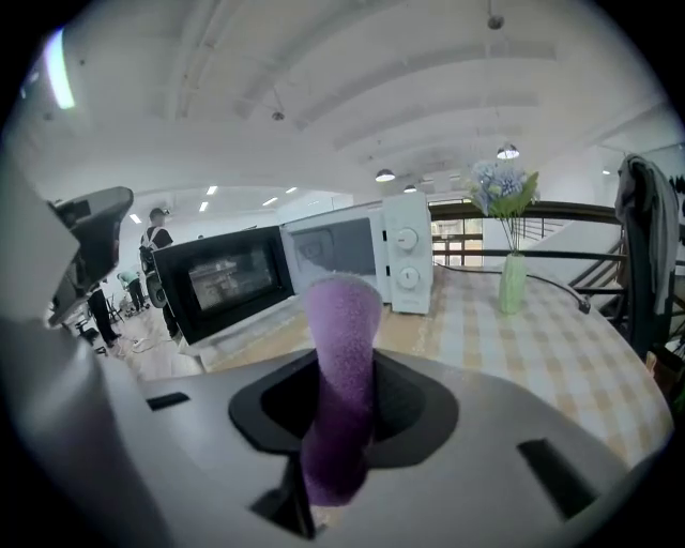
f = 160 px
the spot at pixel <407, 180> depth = 5.41 m
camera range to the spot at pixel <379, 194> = 6.06 m
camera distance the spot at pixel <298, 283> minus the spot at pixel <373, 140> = -3.22 m
